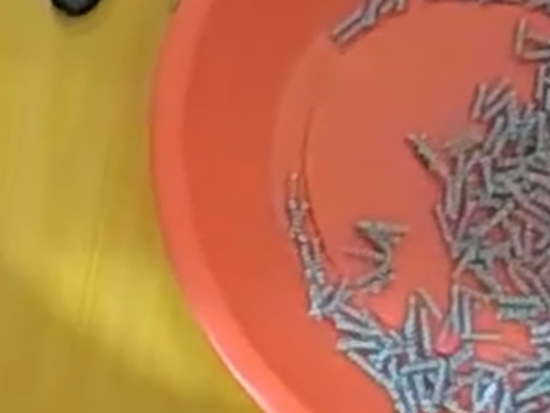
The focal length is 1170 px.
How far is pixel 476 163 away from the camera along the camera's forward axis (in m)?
0.342

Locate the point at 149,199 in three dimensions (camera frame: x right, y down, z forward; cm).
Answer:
(-3.5, -0.2, 32.4)

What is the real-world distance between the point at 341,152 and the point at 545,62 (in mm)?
67

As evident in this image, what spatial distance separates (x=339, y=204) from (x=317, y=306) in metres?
0.030

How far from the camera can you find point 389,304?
330mm

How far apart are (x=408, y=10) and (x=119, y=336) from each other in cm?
12.9

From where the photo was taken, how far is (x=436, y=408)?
1.057 feet

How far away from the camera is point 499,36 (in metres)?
0.356

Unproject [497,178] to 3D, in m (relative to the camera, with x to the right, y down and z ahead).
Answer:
(0.062, -0.008, 0.342)

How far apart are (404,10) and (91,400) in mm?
146

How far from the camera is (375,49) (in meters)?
0.349

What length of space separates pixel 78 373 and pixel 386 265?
0.089 metres

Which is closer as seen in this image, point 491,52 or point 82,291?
point 82,291

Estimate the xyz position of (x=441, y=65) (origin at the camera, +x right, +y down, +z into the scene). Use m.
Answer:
(0.049, -0.041, 0.350)

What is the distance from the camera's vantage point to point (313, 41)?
1.118ft

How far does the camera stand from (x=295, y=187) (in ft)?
1.095

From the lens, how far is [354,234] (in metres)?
0.334

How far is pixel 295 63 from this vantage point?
0.338m
